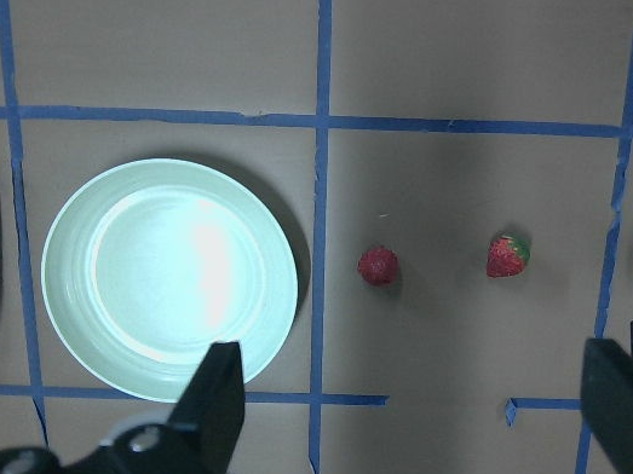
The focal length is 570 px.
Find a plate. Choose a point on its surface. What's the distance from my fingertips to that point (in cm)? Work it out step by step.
Where the fingertips would meet: at (410, 356), depth ≈ 15.9 cm
Plate: at (168, 260), depth ≈ 45.3 cm
Forward = object depth - fingertip depth = 45.3 - 15.9 = 29.4 cm
Right of the fingertips ≈ -17.3 cm
Down from the fingertips ≈ -0.5 cm
Distance = √(forward² + right² + down²) = √(29.4² + (-17.3)² + (-0.5)²) = 34.1 cm
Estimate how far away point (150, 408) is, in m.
0.486
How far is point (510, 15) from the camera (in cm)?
42.2
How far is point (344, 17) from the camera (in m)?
0.421
